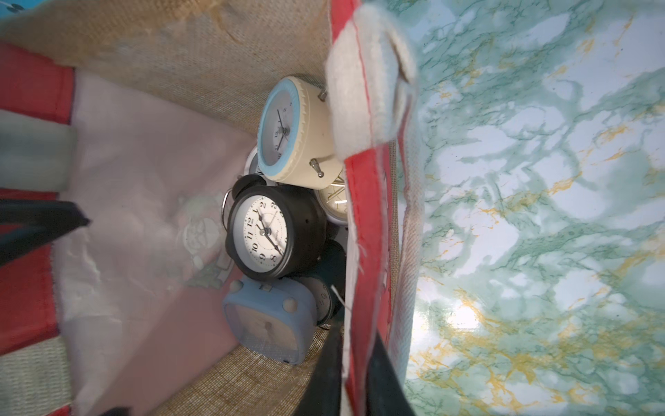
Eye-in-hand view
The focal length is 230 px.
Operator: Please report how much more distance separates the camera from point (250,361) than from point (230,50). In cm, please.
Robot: approximately 11.1 centimetres
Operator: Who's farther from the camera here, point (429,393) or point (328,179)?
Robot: point (429,393)
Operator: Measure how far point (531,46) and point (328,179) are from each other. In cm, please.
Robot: approximately 27.9 centimetres
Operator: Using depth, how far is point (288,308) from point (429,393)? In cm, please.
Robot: approximately 21.9 centimetres
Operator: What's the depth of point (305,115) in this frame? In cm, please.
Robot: approximately 16.4 centimetres
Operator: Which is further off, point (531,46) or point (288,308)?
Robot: point (531,46)
